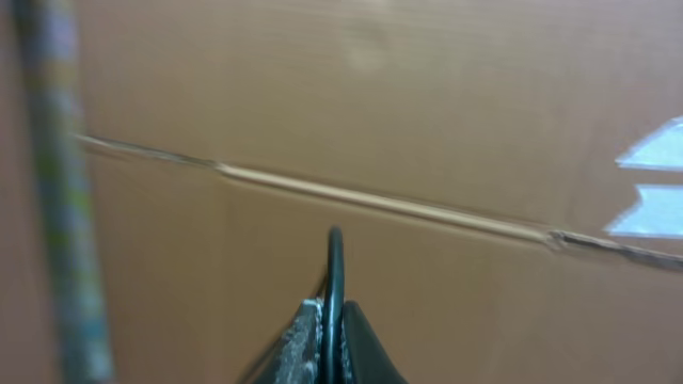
In this picture, how far from the camera is pixel [199, 212]? Reply in plain English.
Pixel [199, 212] sits about 17.7 inches away.

In this picture, how far from the camera is pixel [654, 300]? Reply in plain English.
Pixel [654, 300] sits about 13.6 inches away.

In this picture, how far from the camera is pixel [502, 200]? Reply in plain English.
Pixel [502, 200] sits about 14.1 inches away.

In this picture, how far from the camera is pixel [172, 308]? Reply in plain English.
Pixel [172, 308] sits about 20.7 inches away.

In this picture, how far from the camera is pixel [294, 177]? Reply in plain English.
Pixel [294, 177] sits about 16.0 inches away.

